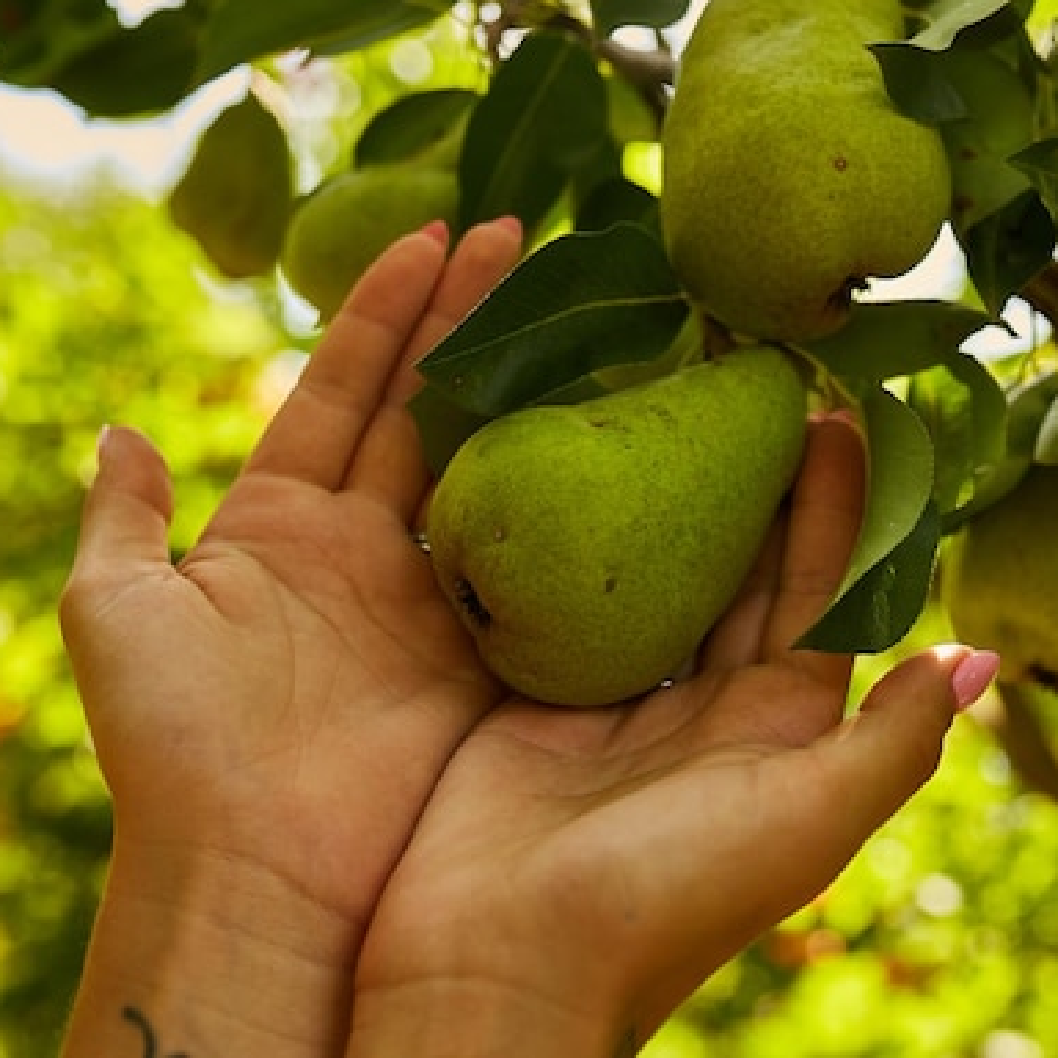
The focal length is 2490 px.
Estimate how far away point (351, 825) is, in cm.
67.4
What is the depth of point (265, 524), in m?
0.749
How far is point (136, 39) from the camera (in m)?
0.846
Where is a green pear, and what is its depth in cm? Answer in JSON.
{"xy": [615, 524], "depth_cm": 63.0}
